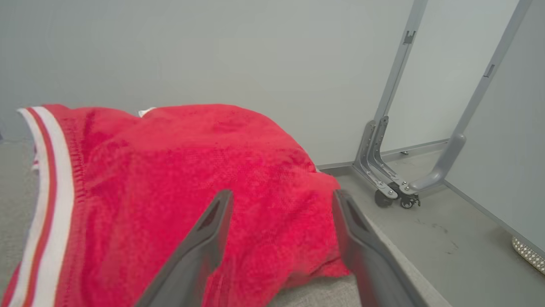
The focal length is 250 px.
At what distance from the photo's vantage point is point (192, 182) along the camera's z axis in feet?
0.472

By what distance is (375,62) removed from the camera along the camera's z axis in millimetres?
734

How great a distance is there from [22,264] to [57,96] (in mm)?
547

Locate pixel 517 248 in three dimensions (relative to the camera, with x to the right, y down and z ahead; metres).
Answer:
(0.721, 0.279, 0.670)

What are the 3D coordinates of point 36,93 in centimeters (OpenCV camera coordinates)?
(-47.2, -11.9, 48.7)

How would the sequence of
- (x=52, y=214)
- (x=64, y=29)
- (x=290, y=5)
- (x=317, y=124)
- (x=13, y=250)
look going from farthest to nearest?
(x=317, y=124)
(x=290, y=5)
(x=64, y=29)
(x=13, y=250)
(x=52, y=214)

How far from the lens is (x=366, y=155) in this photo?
87.8cm

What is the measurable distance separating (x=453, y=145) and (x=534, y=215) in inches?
10.53

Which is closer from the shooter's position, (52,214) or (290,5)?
(52,214)

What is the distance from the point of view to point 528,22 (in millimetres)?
566

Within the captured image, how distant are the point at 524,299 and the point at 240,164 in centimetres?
82.4

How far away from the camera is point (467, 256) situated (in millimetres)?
644

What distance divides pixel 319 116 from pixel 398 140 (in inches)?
16.35

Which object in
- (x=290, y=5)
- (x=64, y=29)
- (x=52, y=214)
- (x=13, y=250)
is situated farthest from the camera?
(x=290, y=5)

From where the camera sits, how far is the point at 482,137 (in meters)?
0.678

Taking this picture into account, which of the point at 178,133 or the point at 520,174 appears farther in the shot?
the point at 520,174

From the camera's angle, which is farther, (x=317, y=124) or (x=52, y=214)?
(x=317, y=124)

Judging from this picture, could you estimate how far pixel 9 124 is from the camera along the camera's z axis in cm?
49.3

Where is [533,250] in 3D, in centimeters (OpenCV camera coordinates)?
(66.9, 24.8, 57.7)

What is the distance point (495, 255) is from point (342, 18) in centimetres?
78.1

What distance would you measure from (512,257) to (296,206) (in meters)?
0.883

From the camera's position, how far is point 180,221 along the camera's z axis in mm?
128

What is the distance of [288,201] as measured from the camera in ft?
0.512
